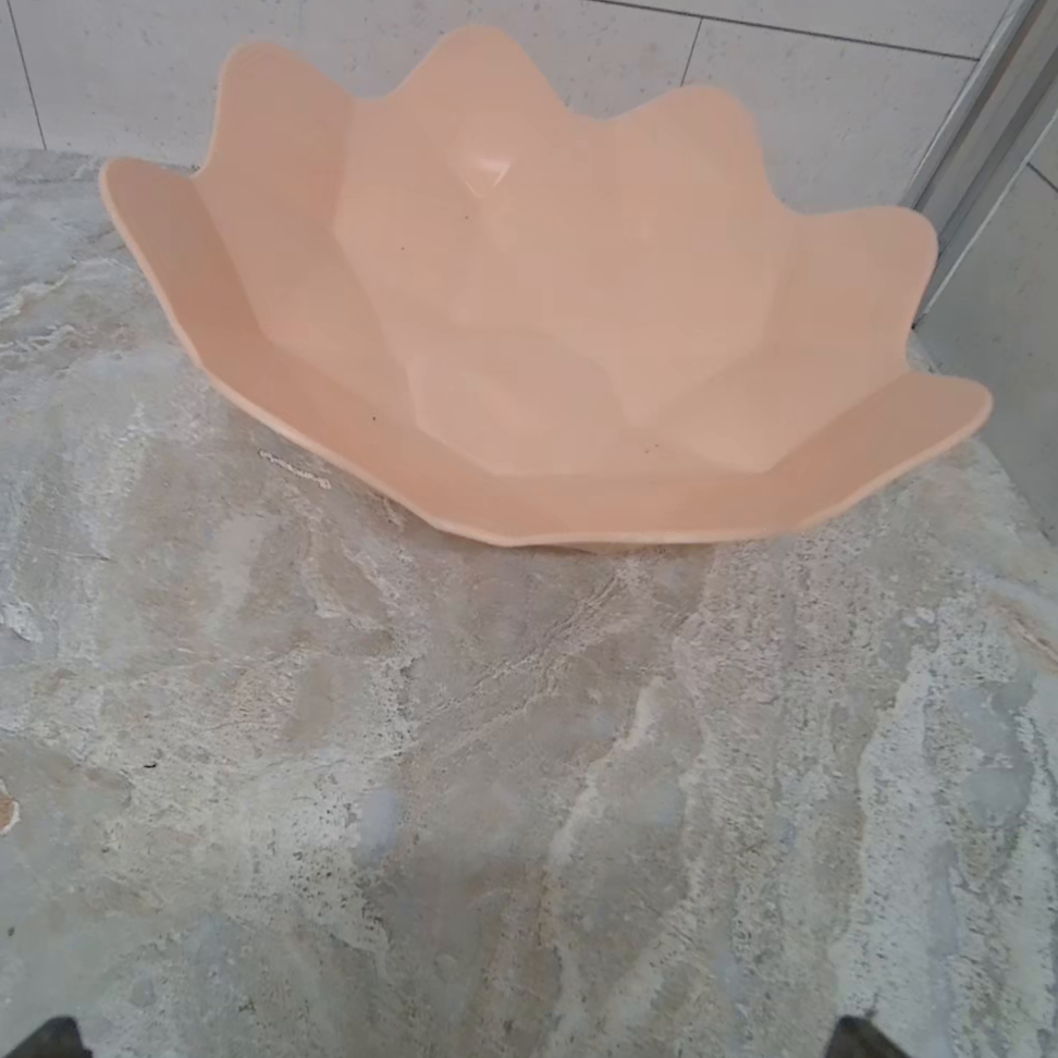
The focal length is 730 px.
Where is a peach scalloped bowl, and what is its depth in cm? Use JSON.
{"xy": [501, 295], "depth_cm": 29.6}
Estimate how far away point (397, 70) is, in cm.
34.5
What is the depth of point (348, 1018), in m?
0.15
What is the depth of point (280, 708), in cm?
19.4
